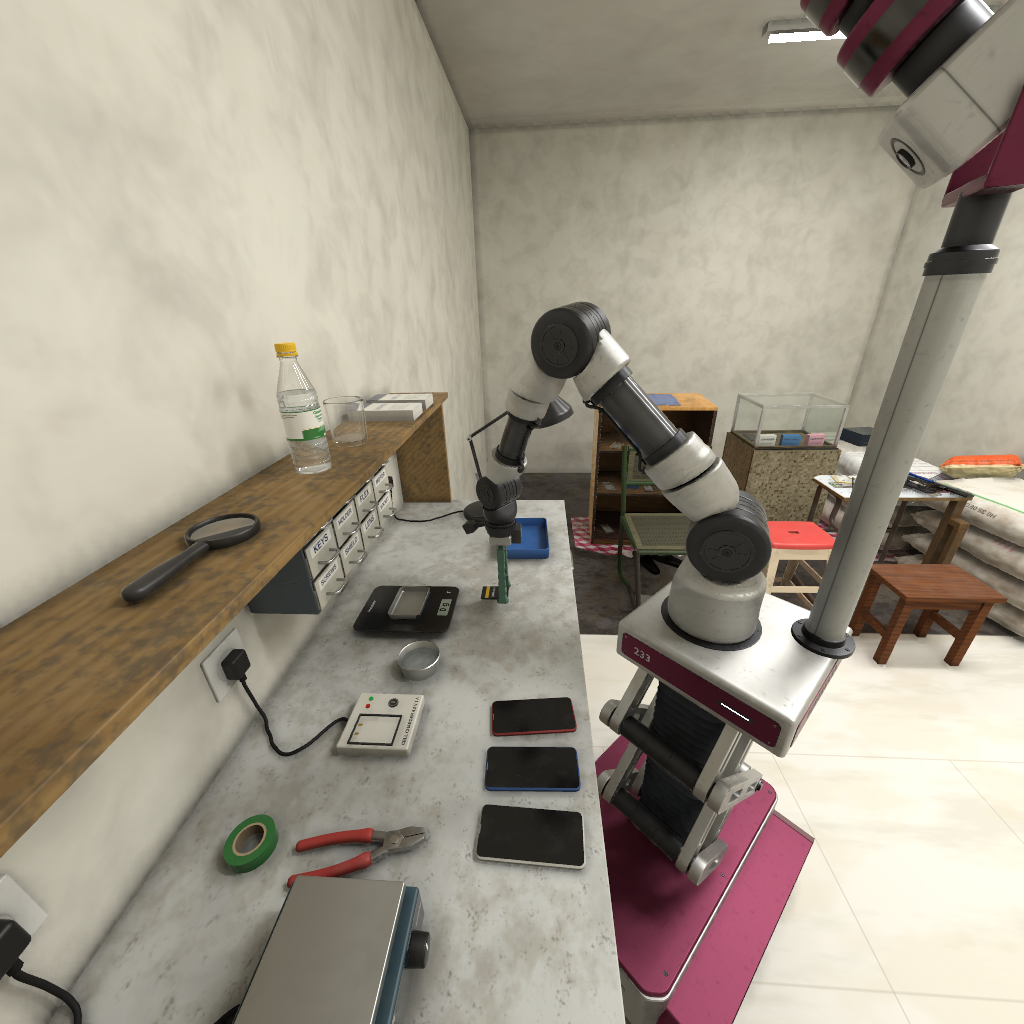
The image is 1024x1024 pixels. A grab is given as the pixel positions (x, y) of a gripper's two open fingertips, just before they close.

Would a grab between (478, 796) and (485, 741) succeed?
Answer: No

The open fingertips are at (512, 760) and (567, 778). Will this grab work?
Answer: No

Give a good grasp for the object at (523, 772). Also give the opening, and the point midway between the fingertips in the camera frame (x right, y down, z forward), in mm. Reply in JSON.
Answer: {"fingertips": [[531, 798], [532, 743]], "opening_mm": 90, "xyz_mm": [31, 405, 679]}

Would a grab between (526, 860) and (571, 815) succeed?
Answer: No

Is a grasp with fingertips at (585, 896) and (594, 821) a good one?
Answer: No

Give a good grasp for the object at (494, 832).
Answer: [[522, 872], [540, 804]]

